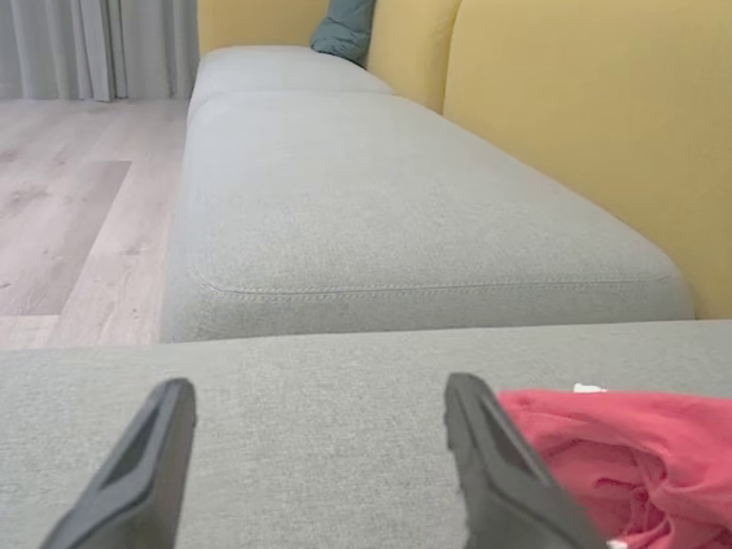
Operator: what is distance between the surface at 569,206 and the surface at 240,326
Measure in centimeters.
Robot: Roughly 46.9cm.
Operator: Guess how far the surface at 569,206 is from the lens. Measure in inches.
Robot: Roughly 33.0in.
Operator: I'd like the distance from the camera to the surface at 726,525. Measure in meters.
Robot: Roughly 0.197m.
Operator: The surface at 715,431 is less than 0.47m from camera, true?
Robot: Yes.
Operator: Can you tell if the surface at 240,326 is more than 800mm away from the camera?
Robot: No.
